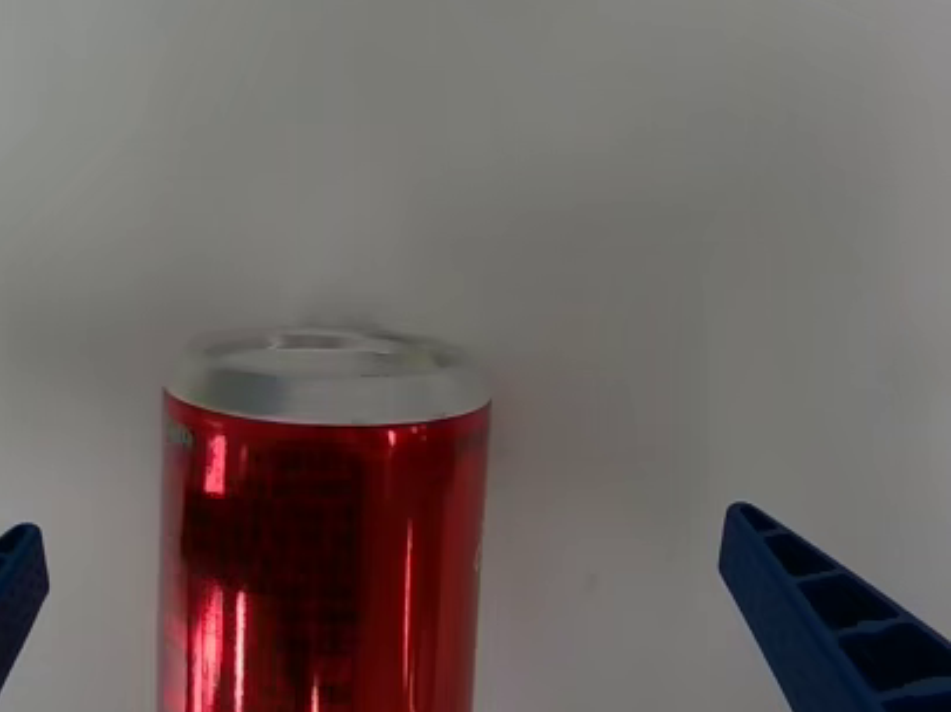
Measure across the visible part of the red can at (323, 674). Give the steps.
Actual size ≈ 4.9 cm
Edge pixels: (159, 670), (472, 679)
Apparent size = √((472 - 159)² + (679 - 670)²) = 313 px
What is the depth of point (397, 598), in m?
0.130
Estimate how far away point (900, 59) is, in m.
0.159
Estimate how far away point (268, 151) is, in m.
0.172
